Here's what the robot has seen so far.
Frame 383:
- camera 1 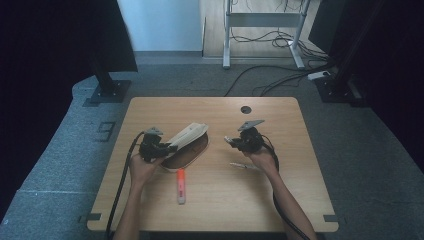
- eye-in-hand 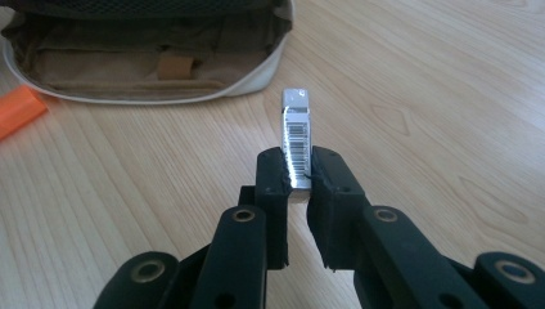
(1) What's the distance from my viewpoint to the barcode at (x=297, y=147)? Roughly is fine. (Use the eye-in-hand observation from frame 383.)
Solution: 10cm
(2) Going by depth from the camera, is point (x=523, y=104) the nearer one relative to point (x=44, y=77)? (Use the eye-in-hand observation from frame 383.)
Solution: yes
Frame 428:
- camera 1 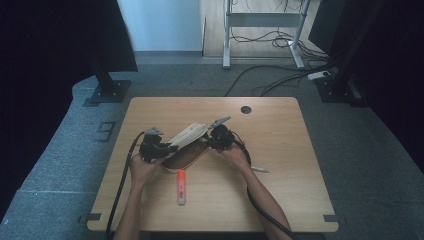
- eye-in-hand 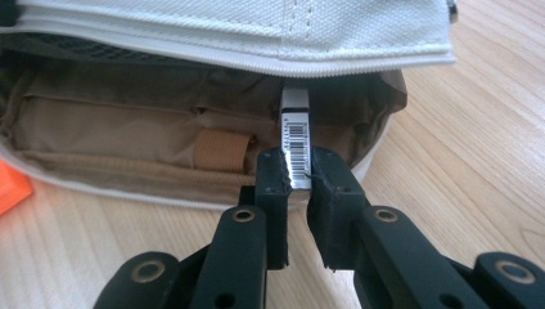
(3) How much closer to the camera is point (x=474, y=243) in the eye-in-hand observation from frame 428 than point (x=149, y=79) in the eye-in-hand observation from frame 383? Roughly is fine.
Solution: 8cm
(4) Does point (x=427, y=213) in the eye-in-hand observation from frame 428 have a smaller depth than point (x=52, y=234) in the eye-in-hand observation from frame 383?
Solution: yes
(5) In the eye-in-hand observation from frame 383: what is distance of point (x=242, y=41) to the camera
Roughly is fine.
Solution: 21cm
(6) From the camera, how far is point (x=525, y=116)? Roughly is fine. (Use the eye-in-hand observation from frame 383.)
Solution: 18cm
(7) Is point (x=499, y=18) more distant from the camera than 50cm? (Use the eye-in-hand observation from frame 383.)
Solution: no
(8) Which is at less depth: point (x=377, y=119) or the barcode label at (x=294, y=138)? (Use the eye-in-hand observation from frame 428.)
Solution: the barcode label at (x=294, y=138)
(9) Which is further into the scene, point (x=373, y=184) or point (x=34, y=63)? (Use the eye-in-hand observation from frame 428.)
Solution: point (x=34, y=63)
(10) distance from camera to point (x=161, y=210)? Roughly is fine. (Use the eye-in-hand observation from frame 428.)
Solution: 14cm
